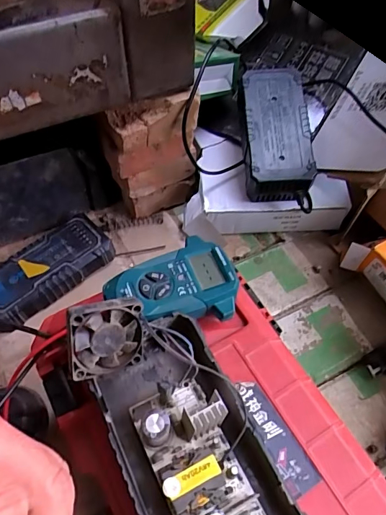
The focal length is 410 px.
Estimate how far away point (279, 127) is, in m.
0.541
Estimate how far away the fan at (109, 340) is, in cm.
27.9
